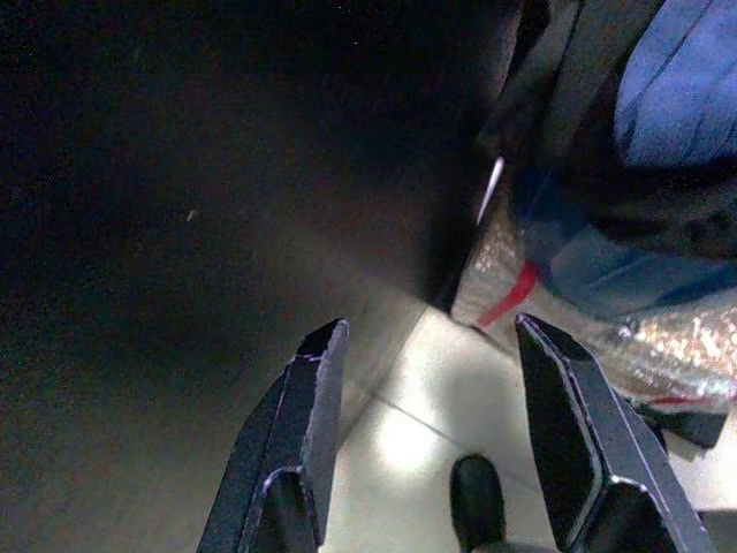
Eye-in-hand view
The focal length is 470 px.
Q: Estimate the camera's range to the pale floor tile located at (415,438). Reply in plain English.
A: 65.2 centimetres, roughly.
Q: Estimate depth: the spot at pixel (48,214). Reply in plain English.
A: It's roughly 7.7 centimetres from the lens.
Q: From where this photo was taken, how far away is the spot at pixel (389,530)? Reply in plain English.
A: 62.3 centimetres from the camera.
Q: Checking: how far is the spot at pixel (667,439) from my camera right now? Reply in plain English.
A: I'd estimate 62.6 centimetres.
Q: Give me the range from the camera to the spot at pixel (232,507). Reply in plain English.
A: Roughly 6.5 centimetres from the viewpoint.
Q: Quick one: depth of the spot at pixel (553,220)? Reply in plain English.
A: Maybe 38.8 centimetres.
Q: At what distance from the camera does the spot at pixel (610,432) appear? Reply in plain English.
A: About 7.3 centimetres.
